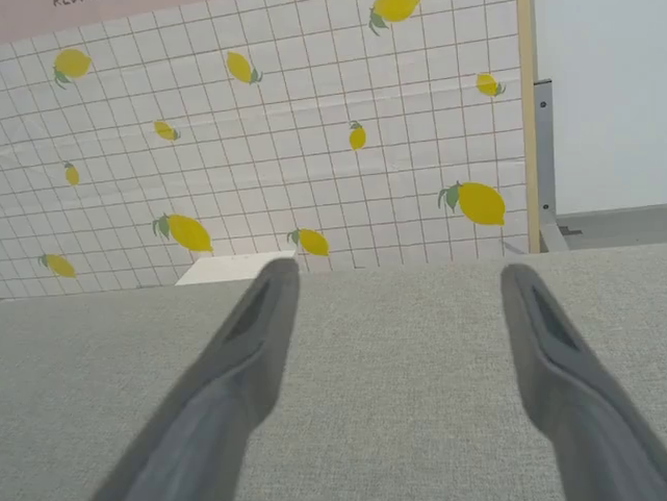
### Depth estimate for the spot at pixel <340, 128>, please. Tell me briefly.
Looking through the camera, the spot at pixel <340, 128> is about 902 mm away.

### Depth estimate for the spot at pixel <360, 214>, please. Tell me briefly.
Looking through the camera, the spot at pixel <360, 214> is about 971 mm away.

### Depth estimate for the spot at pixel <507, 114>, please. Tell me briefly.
Looking through the camera, the spot at pixel <507, 114> is about 823 mm away.

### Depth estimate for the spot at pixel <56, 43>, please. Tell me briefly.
Looking through the camera, the spot at pixel <56, 43> is about 939 mm away.

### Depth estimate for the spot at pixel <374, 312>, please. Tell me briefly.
Looking through the camera, the spot at pixel <374, 312> is about 383 mm away.

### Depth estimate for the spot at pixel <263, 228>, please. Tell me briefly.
Looking through the camera, the spot at pixel <263, 228> is about 1037 mm away.

